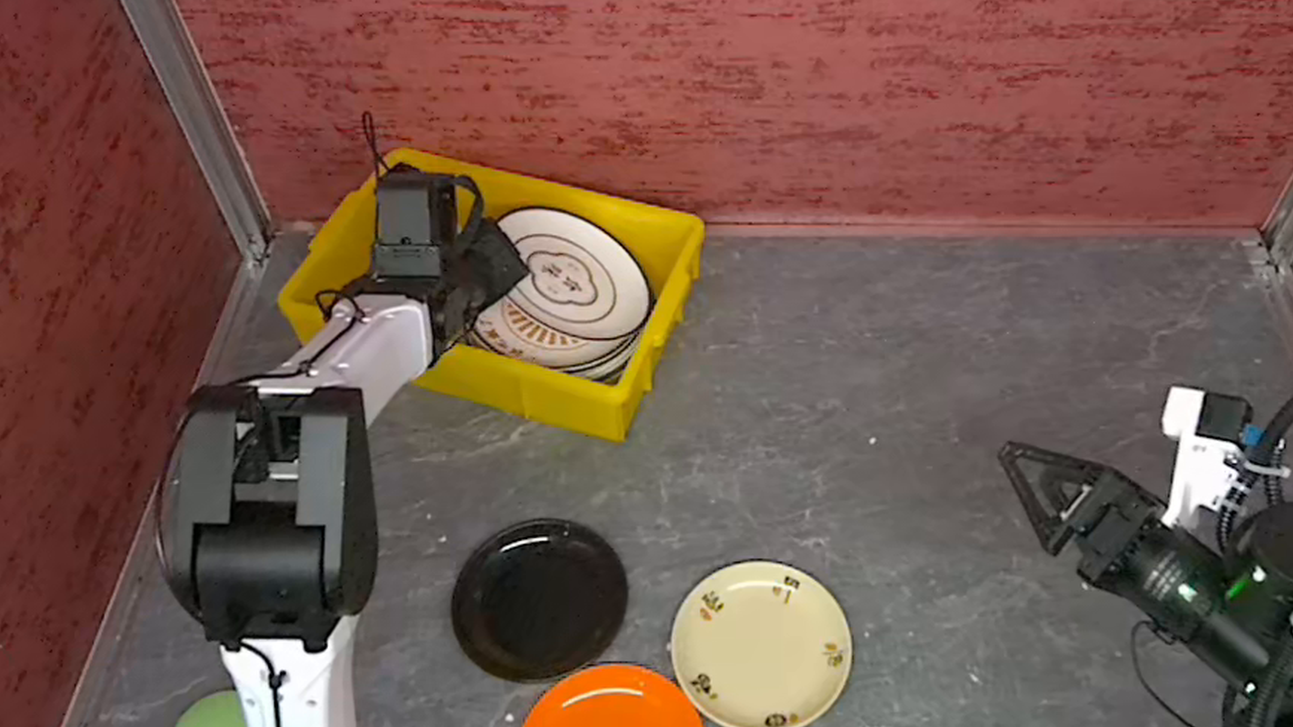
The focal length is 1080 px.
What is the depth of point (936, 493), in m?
1.025
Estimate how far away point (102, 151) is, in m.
0.990
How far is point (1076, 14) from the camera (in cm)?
106.3
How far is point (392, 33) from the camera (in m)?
1.078
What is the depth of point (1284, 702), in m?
0.579
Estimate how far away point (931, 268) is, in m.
1.221
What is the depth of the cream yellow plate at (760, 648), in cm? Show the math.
True size: about 15.8 cm
Opposite edges: (666, 648), (854, 648)
Apparent size = 854 - 666 = 188 px
Distance = focal length * true size / apparent size = 1080 * 15.8 / 188 = 90.8 cm
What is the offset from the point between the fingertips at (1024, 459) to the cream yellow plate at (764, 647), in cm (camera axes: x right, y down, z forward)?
-17.4, 17.9, 16.4
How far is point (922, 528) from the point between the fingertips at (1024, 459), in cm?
27.2
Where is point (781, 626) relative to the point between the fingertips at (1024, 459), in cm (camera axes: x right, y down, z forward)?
-16.0, 16.3, 17.2
